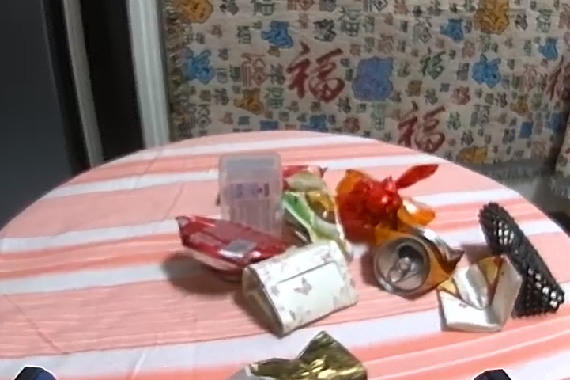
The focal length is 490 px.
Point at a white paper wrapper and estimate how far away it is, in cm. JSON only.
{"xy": [294, 290], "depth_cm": 38.7}
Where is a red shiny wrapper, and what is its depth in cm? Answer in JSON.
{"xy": [228, 247], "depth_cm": 40.6}
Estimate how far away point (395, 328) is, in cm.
38.6
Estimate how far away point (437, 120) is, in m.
1.019
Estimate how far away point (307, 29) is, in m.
0.894
